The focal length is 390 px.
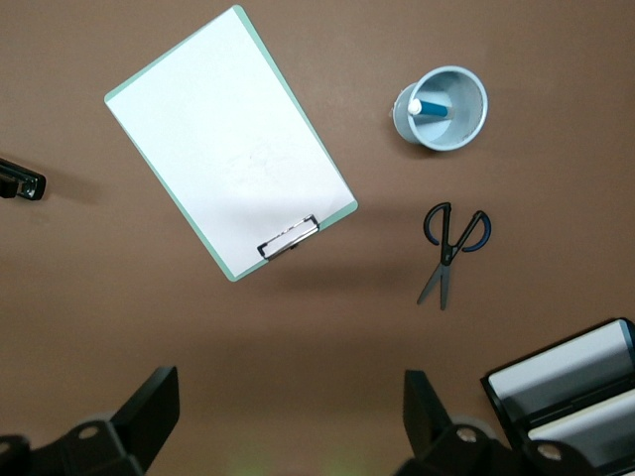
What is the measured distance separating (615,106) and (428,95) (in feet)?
0.851

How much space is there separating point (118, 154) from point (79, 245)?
151mm

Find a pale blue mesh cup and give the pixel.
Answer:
(445, 109)

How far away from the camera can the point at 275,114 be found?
0.519 meters

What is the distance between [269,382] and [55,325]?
347mm

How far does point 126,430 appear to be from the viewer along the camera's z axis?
0.369 feet

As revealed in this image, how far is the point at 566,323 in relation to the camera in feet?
1.948

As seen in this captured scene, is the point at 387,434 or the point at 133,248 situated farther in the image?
the point at 387,434

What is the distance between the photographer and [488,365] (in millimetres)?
611

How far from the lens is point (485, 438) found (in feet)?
0.339

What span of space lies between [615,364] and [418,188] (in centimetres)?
41.5

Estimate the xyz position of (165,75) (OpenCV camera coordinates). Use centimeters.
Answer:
(-20.6, -21.8, 50.8)

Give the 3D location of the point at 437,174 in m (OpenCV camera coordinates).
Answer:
(0.165, -0.093, 0.540)

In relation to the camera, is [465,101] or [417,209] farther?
[417,209]

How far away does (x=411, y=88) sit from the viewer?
1.520ft

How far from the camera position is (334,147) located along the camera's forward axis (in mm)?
531

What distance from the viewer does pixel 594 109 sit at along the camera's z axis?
51.8cm

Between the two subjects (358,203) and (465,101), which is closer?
(465,101)
